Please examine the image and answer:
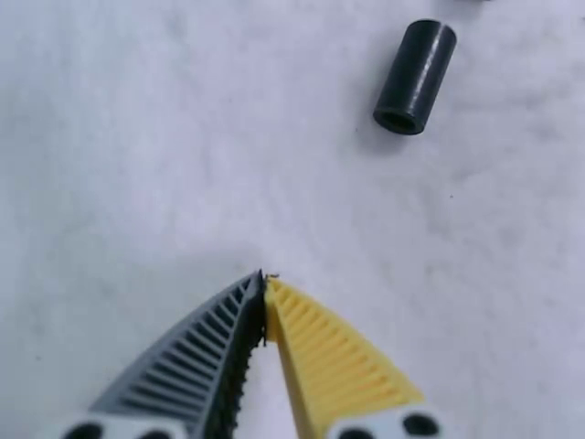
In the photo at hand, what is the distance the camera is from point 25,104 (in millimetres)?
152

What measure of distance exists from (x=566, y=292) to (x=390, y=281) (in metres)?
0.058

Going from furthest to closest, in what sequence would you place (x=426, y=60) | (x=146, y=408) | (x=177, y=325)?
(x=426, y=60)
(x=177, y=325)
(x=146, y=408)

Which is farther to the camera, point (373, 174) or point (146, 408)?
point (373, 174)

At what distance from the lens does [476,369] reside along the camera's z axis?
13.5 centimetres

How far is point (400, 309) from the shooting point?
13.8 centimetres

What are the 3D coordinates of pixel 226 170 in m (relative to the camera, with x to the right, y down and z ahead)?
(-0.024, -0.018, 0.146)

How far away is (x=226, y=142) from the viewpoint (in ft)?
0.485

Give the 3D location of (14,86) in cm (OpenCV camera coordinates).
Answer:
(-10.4, -5.0, 15.3)

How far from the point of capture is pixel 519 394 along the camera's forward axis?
0.134 metres

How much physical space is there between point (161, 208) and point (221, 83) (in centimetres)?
5.0

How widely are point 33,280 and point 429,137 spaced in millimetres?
147

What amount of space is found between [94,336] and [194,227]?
4.9 centimetres

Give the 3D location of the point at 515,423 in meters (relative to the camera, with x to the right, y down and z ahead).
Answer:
(0.071, 0.065, 0.132)

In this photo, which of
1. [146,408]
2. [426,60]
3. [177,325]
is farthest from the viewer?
[426,60]

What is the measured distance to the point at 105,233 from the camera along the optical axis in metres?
0.145

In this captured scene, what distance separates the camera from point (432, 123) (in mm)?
146

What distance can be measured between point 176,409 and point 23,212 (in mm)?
107

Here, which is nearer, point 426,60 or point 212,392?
point 212,392

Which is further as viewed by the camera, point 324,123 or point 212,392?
point 324,123

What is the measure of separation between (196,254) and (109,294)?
0.106ft

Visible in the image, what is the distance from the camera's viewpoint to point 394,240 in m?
0.142

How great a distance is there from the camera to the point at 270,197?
145mm
